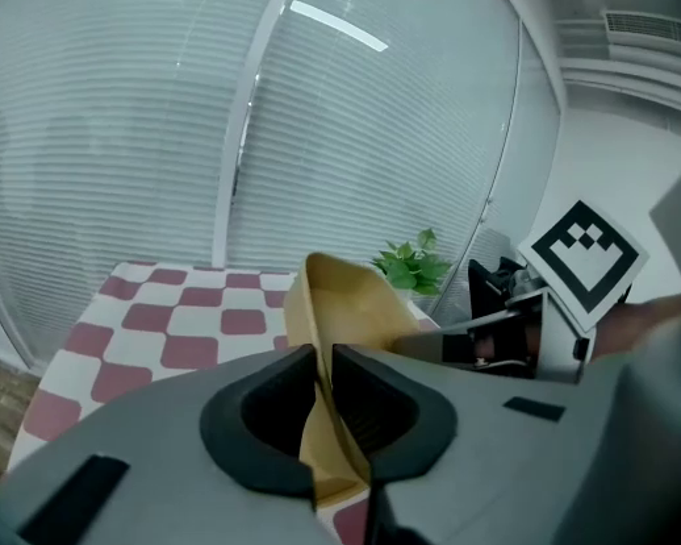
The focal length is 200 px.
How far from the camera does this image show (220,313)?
33.1 centimetres

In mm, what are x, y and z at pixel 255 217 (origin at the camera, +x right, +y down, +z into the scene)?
(-216, -137, 462)

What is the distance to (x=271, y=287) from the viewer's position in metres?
0.459

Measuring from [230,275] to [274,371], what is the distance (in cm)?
43.7

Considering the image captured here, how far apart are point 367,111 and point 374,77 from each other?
10.2 centimetres

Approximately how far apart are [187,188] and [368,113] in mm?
500

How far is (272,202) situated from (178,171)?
238 millimetres

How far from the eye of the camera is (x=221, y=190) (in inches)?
14.33

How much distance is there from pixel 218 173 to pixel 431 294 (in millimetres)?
557

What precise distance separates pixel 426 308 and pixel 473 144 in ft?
2.689

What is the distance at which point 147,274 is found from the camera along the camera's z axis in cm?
32.4

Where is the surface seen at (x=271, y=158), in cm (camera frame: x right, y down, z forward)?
(-16.1, -26.8, 40.2)

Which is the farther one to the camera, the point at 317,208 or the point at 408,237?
the point at 408,237

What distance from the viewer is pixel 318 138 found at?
0.422m

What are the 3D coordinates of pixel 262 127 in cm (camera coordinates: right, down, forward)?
(-17.4, -32.8, 35.5)

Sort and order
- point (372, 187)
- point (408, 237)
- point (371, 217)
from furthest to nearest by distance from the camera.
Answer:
point (408, 237) → point (371, 217) → point (372, 187)

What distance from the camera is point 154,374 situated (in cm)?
18.8

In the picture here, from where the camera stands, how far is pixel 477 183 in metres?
0.748

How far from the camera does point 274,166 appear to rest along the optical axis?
0.415 metres

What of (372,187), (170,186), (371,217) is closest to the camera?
(170,186)

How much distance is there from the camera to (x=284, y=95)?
0.334m

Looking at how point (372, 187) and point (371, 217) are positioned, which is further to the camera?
point (371, 217)

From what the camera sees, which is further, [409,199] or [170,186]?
[409,199]
